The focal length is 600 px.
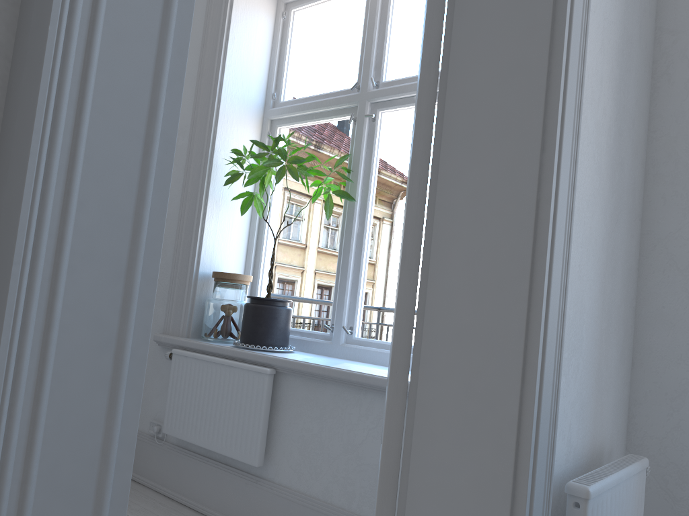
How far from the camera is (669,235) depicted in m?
1.64

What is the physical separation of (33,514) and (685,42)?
1.91 m

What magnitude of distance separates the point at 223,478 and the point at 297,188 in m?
1.44

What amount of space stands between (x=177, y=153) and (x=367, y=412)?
1.79 metres

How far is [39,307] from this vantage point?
0.37 m

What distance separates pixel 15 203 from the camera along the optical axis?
14.2 inches

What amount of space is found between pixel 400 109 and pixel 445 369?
1.86m

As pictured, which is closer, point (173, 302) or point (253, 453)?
point (253, 453)

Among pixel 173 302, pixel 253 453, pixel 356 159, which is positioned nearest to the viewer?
pixel 253 453

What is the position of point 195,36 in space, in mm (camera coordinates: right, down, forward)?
(-802, -1220, 3213)

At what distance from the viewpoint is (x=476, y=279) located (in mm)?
1089

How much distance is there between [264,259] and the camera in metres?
3.17

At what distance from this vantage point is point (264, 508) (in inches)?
95.6

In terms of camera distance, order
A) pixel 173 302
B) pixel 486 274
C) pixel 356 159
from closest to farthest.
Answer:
pixel 486 274 < pixel 356 159 < pixel 173 302

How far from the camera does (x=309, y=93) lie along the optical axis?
3.13 m

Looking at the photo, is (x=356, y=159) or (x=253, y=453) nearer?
(x=253, y=453)

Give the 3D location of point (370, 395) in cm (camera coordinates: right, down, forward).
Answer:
(10, 49, 219)

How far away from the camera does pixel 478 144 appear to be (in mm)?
1124

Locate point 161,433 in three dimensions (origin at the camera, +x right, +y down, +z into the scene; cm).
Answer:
(-89, 83, 291)

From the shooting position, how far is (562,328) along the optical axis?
1.08m

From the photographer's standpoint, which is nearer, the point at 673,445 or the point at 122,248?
the point at 122,248

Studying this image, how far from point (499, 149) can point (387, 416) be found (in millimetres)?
543

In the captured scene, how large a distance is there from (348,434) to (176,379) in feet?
3.25
